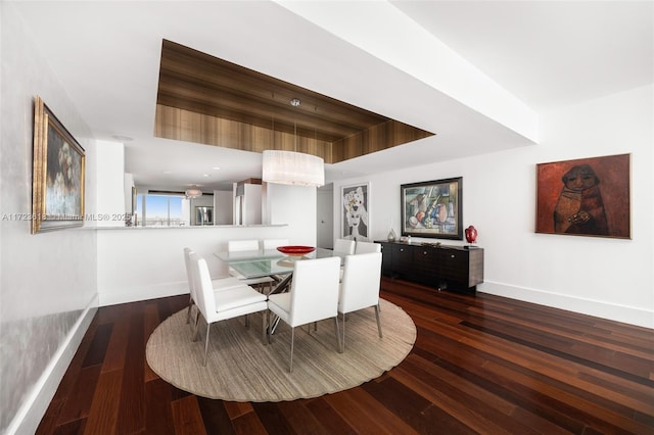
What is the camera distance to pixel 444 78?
2.11m

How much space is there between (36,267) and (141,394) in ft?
3.40

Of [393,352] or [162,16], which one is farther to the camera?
[393,352]

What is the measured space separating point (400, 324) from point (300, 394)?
1531 millimetres

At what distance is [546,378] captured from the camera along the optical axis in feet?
6.47

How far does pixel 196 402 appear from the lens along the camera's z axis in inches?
67.1

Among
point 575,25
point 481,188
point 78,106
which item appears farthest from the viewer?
point 481,188

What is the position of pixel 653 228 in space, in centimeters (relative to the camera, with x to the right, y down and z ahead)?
(346, 11, 279)

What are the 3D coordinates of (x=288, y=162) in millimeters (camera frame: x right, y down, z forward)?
(-431, -614, 2955)

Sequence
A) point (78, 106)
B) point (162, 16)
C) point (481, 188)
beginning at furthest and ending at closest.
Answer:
point (481, 188) > point (78, 106) > point (162, 16)

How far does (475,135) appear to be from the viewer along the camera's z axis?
3.22 meters

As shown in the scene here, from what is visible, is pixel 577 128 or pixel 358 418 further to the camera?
pixel 577 128

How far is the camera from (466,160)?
14.5ft

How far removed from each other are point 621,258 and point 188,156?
6.03 m

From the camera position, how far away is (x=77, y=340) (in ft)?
7.62

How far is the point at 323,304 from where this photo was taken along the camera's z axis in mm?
2264

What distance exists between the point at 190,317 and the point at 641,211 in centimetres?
510

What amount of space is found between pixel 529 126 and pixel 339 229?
464 centimetres

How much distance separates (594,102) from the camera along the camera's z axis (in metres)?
3.14

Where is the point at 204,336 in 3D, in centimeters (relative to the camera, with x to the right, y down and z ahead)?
(-122, 119, 263)

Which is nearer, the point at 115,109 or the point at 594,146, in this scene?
the point at 115,109

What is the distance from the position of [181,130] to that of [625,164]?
5.30 m

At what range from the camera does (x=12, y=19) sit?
4.19 ft
